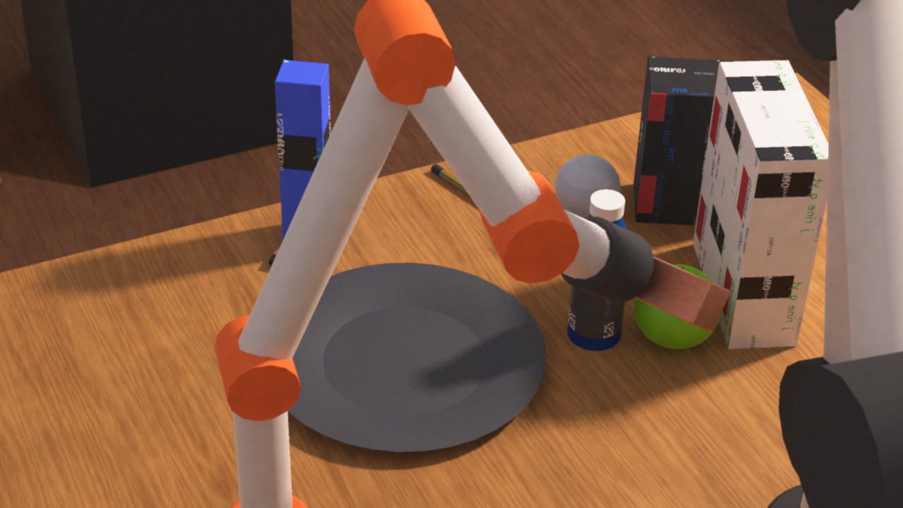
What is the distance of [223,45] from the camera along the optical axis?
306.3 cm

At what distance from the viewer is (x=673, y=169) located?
1617 millimetres

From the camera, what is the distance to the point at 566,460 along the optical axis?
1.392 metres

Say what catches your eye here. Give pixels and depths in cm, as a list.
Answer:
- ball (584, 182): 161.6 cm
- box (300, 128): 152.7 cm

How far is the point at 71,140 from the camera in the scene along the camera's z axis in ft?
10.473

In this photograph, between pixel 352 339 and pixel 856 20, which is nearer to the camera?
pixel 856 20

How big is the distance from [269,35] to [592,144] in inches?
56.91

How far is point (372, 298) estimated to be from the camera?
154.2 centimetres

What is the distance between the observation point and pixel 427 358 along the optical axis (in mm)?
1483

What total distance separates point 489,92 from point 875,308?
257.7cm

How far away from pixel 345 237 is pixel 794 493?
1.490 ft

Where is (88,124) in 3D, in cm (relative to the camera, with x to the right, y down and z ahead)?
(-67.4, -24.0, 303.4)

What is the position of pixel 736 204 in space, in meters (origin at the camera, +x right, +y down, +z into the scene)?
(0.255, -0.044, 1.459)

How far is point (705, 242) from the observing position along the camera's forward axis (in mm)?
1579

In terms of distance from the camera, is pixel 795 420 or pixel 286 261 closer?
pixel 795 420

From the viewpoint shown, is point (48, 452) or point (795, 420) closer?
point (795, 420)

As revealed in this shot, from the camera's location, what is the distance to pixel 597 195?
1433mm

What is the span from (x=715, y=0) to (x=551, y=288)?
2321 millimetres
